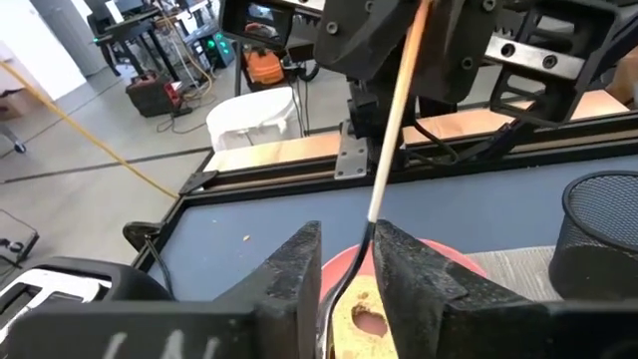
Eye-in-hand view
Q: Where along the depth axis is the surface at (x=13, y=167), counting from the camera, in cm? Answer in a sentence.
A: In this image, the depth of the surface at (x=13, y=167) is roughly 365.0 centimetres.
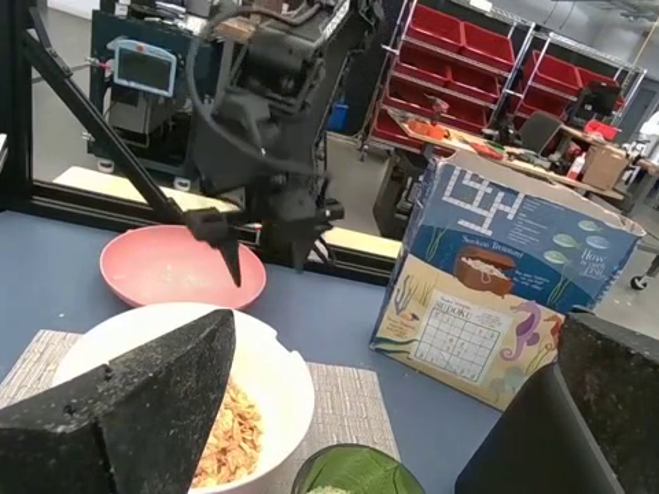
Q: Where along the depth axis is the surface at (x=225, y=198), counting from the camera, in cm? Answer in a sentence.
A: In this image, the depth of the surface at (x=225, y=198) is roughly 48.6 centimetres.
